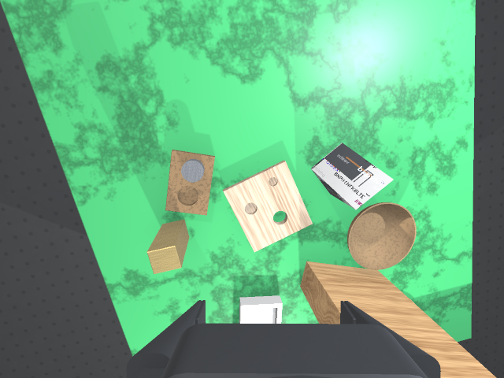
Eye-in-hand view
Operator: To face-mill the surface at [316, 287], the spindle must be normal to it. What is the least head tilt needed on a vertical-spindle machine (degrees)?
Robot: 90
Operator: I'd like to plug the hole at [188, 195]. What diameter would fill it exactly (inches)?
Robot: 1
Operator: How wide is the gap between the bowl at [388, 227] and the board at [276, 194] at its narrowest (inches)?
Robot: 2
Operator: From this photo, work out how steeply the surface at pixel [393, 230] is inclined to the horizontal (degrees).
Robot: 46
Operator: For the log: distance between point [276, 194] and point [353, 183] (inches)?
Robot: 4
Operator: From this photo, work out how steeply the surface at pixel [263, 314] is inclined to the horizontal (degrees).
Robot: 0
